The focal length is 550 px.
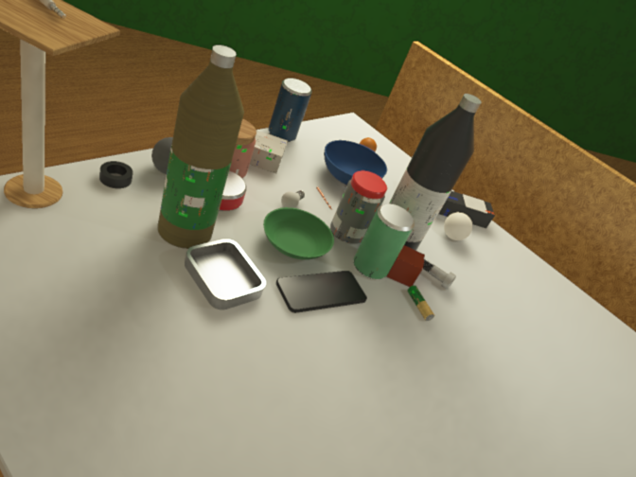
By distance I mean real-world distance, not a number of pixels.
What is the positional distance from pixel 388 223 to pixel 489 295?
0.937 feet

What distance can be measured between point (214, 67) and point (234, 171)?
32.5 centimetres

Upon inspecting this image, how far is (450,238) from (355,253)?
0.785 ft

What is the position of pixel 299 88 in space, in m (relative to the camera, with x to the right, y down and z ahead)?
(-0.038, -0.313, 1.144)

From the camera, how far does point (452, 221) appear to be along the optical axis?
1.094 meters

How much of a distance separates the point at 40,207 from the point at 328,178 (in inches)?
21.77

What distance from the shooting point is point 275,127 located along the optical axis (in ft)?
3.887

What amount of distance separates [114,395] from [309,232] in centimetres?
44.7

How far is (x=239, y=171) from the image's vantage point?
102.3 centimetres

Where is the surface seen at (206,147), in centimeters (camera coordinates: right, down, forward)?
(-15.1, -12.4, 74.6)

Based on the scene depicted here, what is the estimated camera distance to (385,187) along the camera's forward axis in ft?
3.129

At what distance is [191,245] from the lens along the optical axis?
0.863m

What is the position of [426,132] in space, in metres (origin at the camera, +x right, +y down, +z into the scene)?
(0.180, -0.175, 0.906)

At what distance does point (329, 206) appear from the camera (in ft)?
3.509

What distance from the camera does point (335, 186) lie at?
1135 mm

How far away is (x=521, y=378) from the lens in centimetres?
88.5

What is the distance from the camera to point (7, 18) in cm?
64.2

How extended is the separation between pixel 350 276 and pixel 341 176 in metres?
0.265
